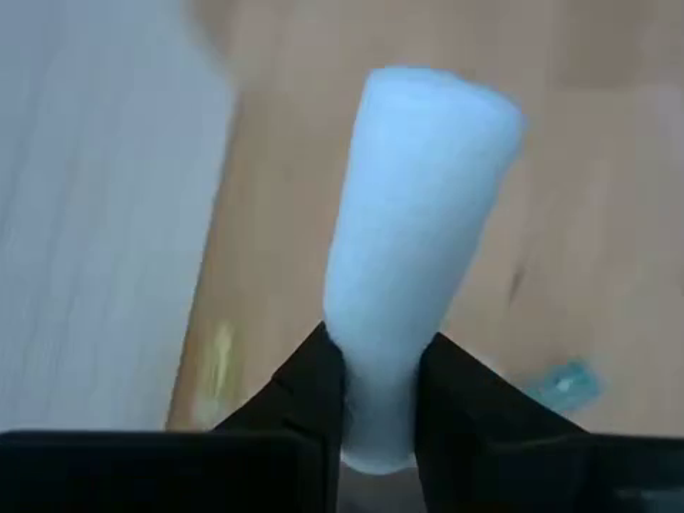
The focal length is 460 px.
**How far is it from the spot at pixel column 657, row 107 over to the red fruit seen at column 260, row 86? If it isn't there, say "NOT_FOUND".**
NOT_FOUND

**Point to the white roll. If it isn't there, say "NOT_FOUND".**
column 419, row 242

